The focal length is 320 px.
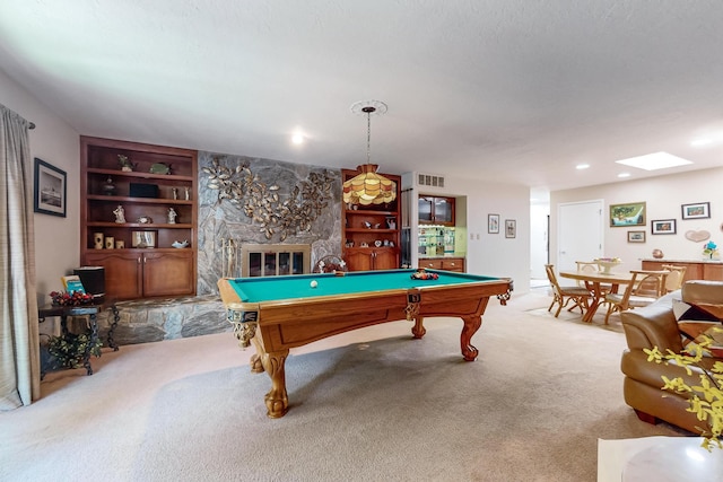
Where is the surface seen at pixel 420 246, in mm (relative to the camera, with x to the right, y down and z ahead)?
(1272, 121, 6816)

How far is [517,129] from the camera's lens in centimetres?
363

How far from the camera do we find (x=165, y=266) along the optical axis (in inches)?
180

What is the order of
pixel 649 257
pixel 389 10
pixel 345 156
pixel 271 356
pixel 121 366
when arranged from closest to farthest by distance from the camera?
1. pixel 389 10
2. pixel 271 356
3. pixel 121 366
4. pixel 345 156
5. pixel 649 257

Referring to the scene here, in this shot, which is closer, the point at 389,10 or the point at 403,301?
the point at 389,10

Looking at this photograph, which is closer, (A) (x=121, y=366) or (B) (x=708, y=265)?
(A) (x=121, y=366)

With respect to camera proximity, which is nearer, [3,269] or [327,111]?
[3,269]

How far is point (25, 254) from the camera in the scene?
93.5 inches

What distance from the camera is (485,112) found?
124 inches

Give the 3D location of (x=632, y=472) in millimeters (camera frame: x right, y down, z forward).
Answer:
(812, 695, 954)

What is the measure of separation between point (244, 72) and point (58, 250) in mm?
2944

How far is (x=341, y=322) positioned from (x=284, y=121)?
228cm

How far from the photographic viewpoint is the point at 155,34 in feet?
6.54

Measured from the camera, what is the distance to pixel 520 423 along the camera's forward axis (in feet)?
6.73

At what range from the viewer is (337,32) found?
77.5 inches

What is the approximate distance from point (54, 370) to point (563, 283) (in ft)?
30.3

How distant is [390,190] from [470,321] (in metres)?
1.51

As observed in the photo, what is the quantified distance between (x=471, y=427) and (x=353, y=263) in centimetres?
414

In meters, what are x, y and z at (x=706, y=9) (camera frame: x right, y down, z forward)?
(1.90, -1.27, 1.75)

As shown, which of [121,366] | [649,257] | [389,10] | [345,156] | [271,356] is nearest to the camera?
[389,10]

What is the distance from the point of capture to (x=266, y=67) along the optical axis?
93.2 inches

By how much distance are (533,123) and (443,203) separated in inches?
136

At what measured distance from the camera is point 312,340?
227 cm
